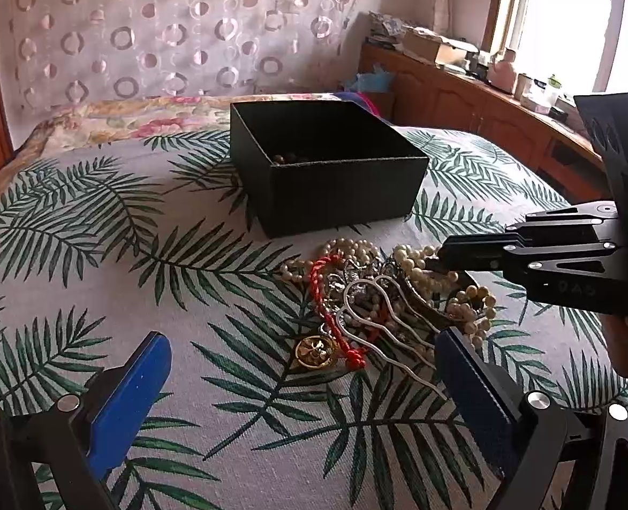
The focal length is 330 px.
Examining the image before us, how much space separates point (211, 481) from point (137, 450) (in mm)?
35

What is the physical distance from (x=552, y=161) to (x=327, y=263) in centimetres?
133.6

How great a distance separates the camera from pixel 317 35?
70.40 inches

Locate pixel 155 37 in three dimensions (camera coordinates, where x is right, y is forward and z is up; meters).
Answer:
(-0.915, 1.440, 1.255)

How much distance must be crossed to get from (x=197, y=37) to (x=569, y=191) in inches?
81.76

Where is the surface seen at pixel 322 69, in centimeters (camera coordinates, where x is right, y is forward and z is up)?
(6.2, 196.9, 124.7)

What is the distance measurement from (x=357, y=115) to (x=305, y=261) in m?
0.18

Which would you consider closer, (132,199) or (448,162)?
(132,199)

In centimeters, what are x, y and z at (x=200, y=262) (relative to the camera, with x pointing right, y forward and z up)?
(-7.2, 20.0, -0.5)

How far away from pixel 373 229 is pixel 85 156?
305 mm

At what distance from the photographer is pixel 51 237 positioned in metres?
0.19

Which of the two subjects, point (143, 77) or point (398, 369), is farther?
point (143, 77)

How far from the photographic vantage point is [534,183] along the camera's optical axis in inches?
15.06

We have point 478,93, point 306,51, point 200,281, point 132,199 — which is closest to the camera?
point 200,281

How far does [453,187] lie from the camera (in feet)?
1.07

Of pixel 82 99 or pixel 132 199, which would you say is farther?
pixel 82 99

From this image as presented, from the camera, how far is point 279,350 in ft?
0.54

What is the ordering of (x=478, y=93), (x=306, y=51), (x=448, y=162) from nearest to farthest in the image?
(x=448, y=162) → (x=478, y=93) → (x=306, y=51)

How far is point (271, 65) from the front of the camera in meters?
1.85

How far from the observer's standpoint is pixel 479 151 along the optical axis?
0.43 meters

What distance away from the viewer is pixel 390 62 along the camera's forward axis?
1767 mm

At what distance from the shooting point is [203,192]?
256mm

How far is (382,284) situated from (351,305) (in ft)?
0.08
